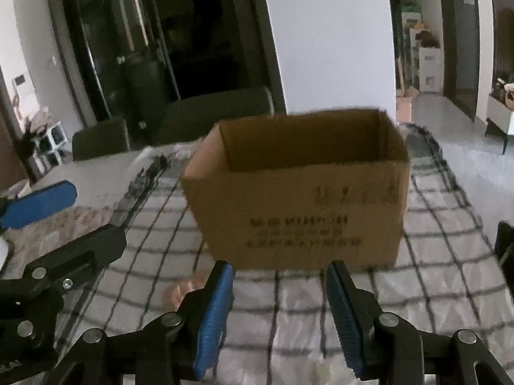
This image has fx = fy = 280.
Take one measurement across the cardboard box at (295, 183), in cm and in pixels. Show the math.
Physical span ~ 19.9 cm
Edges: (291, 116), (302, 268)
Span in the image = sqrt((302 - 291)**2 + (268 - 116)**2) = 152 px
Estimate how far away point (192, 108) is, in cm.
78.7
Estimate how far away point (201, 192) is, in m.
0.27
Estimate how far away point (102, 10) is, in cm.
124.6
